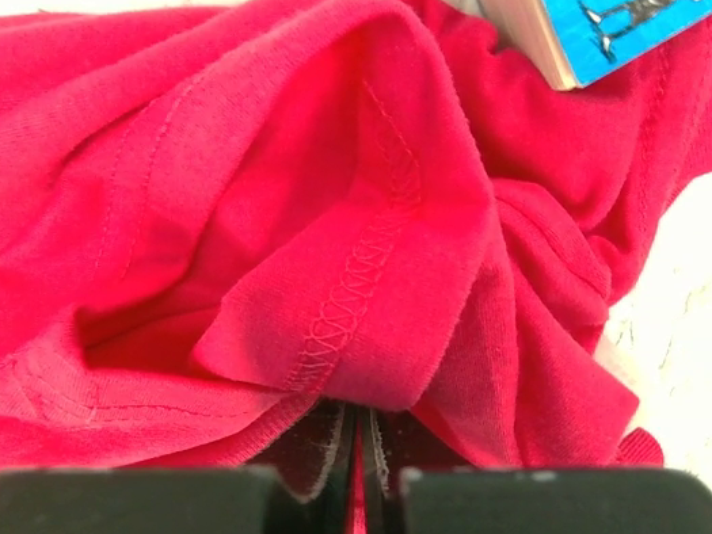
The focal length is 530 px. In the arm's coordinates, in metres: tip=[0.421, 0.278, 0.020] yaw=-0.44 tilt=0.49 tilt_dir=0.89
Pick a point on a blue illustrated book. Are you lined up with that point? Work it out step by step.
Blue illustrated book: at (579, 22)
Spot straight below the gripper: (358, 372)
Error right in the image ≈ 0.035 m
Error up in the image ≈ 0.085 m
Image right, in the arm's axes = (cos(yaw), sin(yaw)) = (cos(-0.44), sin(-0.44)) = (0.905, -0.426)
Image up, in the arm's axes = (-sin(yaw), cos(yaw)) = (0.426, 0.905)
Move = error right × image right + error up × image up = 0.035 × (0.905, -0.426) + 0.085 × (0.426, 0.905) = (0.068, 0.062) m
Target = tip + move = (0.421, 0.278) + (0.068, 0.062) = (0.489, 0.340) m
Distance to move = √(0.068² + 0.062²) = 0.092 m
Lined up (within 0.02 m)? 0.092 ≥ 0.02, so no
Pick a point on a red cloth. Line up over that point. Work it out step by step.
Red cloth: at (214, 218)
Spot straight below the gripper: (358, 372)
Error right in the image ≈ -0.033 m
Error up in the image ≈ 0.047 m
Image right, in the arm's axes = (cos(yaw), sin(yaw)) = (cos(-0.44), sin(-0.44)) = (0.905, -0.426)
Image up, in the arm's axes = (-sin(yaw), cos(yaw)) = (0.426, 0.905)
Move = error right × image right + error up × image up = -0.033 × (0.905, -0.426) + 0.047 × (0.426, 0.905) = (-0.010, 0.057) m
Target = tip + move = (0.421, 0.278) + (-0.010, 0.057) = (0.411, 0.335) m
Distance to move = √((-0.010)² + 0.057²) = 0.058 m
Lined up to begin with (within 0.02 m)? 0.058 ≥ 0.02, so no
